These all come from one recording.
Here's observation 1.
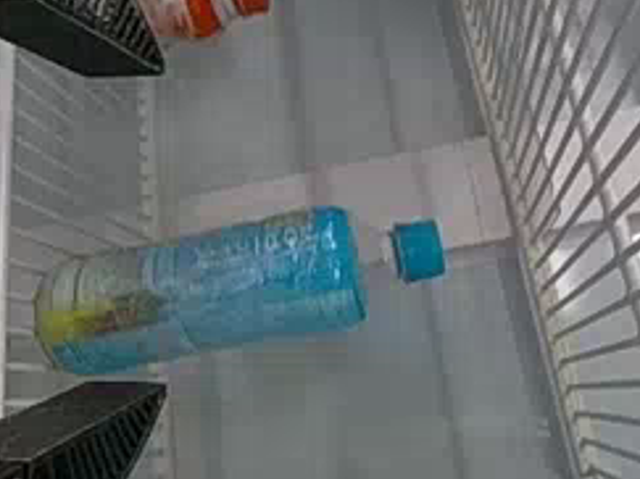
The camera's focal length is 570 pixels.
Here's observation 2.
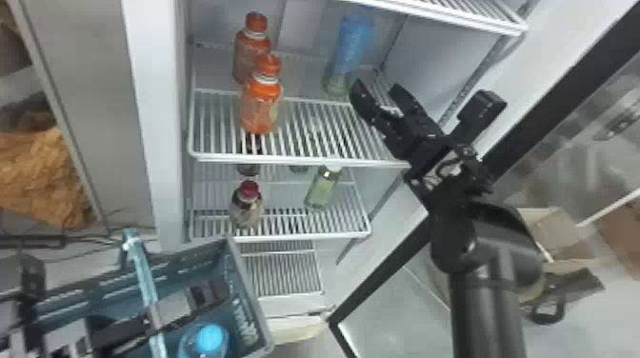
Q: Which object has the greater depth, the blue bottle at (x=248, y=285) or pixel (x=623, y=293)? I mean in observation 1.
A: Pixel (x=623, y=293)
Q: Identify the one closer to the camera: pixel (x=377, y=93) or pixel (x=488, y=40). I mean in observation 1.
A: Pixel (x=488, y=40)
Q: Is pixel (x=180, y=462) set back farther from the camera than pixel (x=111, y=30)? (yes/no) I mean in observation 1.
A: Yes
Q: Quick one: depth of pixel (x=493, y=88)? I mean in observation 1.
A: Roughly 16.6 inches
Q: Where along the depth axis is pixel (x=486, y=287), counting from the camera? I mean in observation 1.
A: Roughly 16.6 inches
